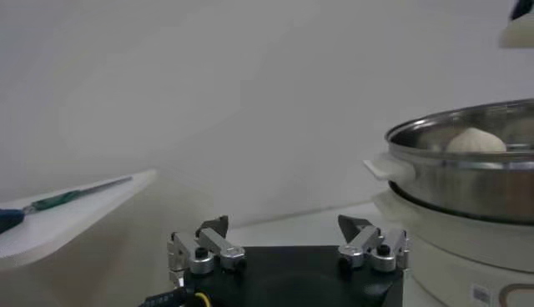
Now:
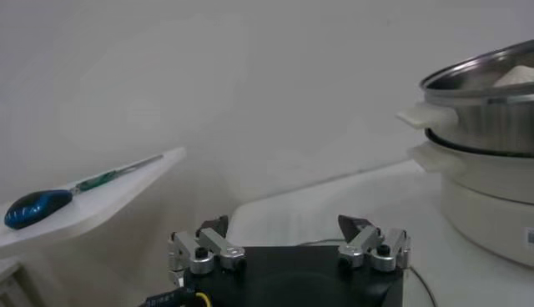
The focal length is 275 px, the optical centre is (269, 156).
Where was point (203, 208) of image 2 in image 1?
[168, 234]
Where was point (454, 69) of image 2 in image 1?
[415, 123]
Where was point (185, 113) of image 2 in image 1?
[161, 136]
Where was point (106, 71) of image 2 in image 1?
[83, 86]
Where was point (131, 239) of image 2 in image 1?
[86, 262]
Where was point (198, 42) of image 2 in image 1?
[181, 70]
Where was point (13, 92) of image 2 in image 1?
out of view
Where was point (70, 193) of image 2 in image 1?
[22, 214]
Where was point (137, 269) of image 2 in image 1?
[89, 296]
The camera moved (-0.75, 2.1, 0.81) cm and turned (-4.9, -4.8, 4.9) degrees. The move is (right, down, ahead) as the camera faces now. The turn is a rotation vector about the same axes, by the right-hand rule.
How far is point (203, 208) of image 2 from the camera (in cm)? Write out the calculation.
Same point in image 1: (168, 234)
Lens distortion: small
Corrected for the turn = (168, 234) rotated by (4.9, 4.8, -4.9) degrees = (201, 214)
Shift in y = 214 - 208 = 6 px, too small to triangulate
Estimated depth ≈ 76.5 cm
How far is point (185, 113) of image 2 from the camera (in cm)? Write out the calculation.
Same point in image 1: (161, 136)
Lens distortion: small
Corrected for the turn = (161, 136) rotated by (4.9, 4.8, -4.9) degrees = (184, 121)
Shift in y = 121 - 113 = 8 px, too small to triangulate
Estimated depth ≈ 67.6 cm
